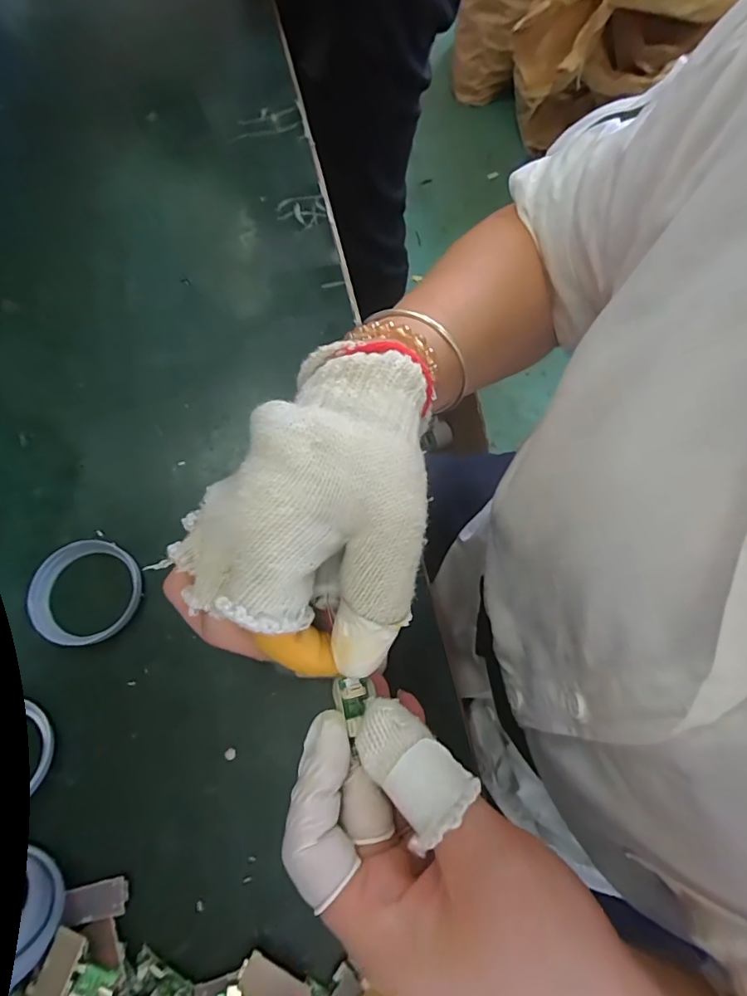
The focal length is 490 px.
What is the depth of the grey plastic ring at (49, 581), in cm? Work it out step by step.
Endpoints: (27, 592), (143, 592)
Real span ≈ 6.7 cm
Span in pixels = 143 − 27 = 116 px
Distance = focal length × real span ÷ span in pixels = 490 × 6.7 ÷ 116 = 28.3 cm
